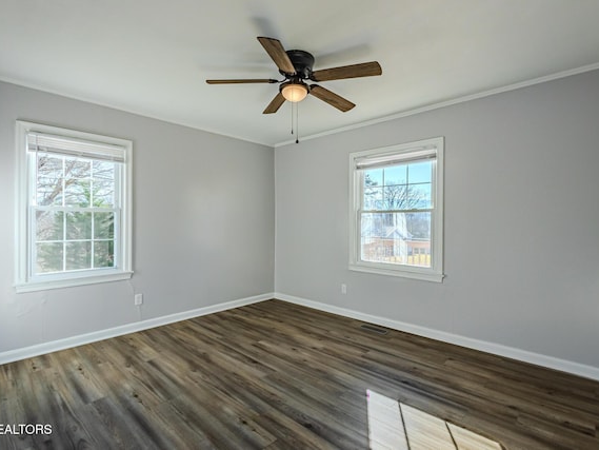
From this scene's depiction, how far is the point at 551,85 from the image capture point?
309 centimetres

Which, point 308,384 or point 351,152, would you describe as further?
point 351,152

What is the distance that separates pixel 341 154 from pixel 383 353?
262 cm

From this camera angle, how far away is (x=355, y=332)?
398 cm

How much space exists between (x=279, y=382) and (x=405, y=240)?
7.34 ft

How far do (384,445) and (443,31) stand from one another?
9.10ft

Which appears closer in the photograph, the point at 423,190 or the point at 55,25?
the point at 55,25

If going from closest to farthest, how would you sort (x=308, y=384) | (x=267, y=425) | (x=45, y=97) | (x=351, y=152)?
(x=267, y=425) → (x=308, y=384) → (x=45, y=97) → (x=351, y=152)

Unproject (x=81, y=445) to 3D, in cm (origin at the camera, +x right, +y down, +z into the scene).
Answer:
(-133, 134, 203)

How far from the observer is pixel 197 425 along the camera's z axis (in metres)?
2.23

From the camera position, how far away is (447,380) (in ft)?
9.34

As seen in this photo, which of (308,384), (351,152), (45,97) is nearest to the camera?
(308,384)

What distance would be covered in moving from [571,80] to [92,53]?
4.04 m

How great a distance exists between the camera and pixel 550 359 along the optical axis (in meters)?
3.09

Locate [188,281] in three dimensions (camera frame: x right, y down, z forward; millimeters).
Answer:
(-1468, 754, 4444)

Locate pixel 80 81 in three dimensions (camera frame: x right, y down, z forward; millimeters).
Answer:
(-2053, -1341, 3121)

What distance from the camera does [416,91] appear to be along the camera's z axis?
339 cm

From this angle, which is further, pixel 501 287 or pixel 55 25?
pixel 501 287

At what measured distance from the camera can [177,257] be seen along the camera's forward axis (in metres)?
4.32

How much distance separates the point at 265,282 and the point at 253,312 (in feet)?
2.61

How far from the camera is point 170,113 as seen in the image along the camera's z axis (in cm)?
400

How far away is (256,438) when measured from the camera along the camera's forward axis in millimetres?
2111

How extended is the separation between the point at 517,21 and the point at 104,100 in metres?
3.79
